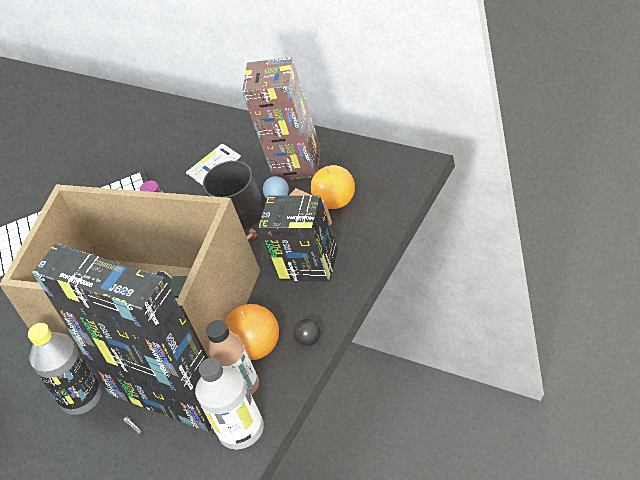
The bottle seen at (228, 405) measures 0.07 meters across.
Along the camera's viewing axis, the mug is 1.99 meters out.
When the card and the bottle seen at (228, 405) are compared by distance to the camera, the closer is the bottle.
The distance of the card seen at (212, 160) from the bottle seen at (228, 405) is about 0.60 meters.
